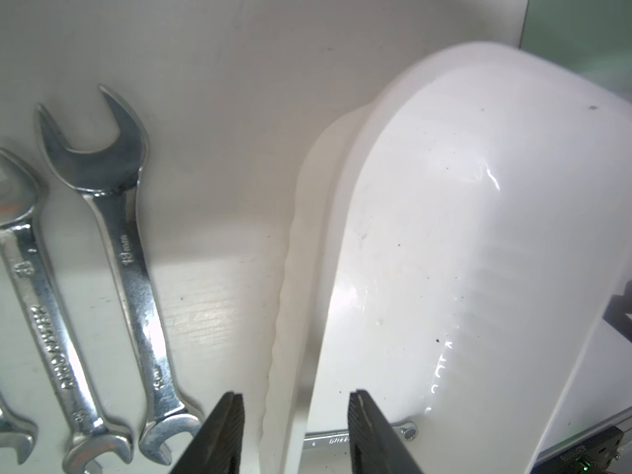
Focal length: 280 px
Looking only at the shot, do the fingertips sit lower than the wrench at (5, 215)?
Yes.

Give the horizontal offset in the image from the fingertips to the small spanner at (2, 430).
Left by 5.3 inches.

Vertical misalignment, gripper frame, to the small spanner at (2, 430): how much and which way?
Down by 1.5 inches.

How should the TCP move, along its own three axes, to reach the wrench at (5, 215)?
Left by 4.4 inches, then up by 2.0 inches, then forward by 1.4 inches.

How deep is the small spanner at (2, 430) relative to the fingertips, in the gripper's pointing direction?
0.6 inches.

